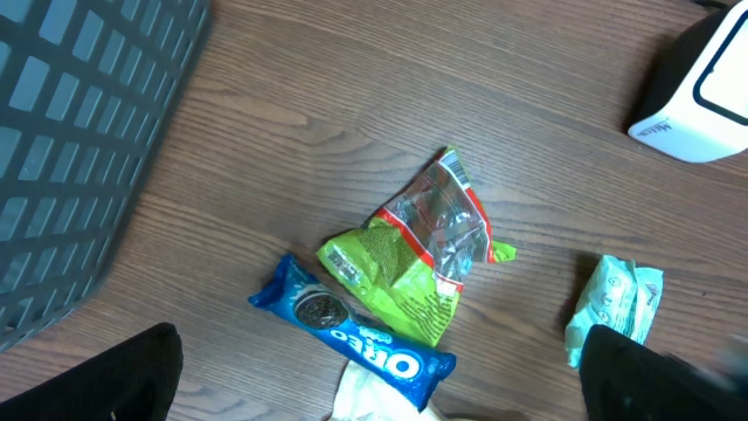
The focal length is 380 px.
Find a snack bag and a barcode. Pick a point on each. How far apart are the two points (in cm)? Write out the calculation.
Snack bag: pixel (401, 261), depth: about 34.7 cm
Barcode: pixel (450, 163), depth: about 35.6 cm
Difference across the image: about 10.2 cm
Depth difference = 35.6 - 34.7 = 0.9 cm
Distance = sqrt(difference across the image^2 + depth difference^2) = sqrt(10.2^2 + 0.9^2) = 10.2 cm
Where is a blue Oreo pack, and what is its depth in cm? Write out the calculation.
Location: (411, 366)
Edge pixels: (274, 279), (436, 383)
Apparent span = sqrt((436 - 274)^2 + (383 - 279)^2) = 193 px
True span: about 17.8 cm
Distance from the camera = focal length * true span / apparent span = 380 * 17.8 / 193 = 35.0 cm
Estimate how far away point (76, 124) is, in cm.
22.3
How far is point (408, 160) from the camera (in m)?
0.382
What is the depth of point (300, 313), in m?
0.340
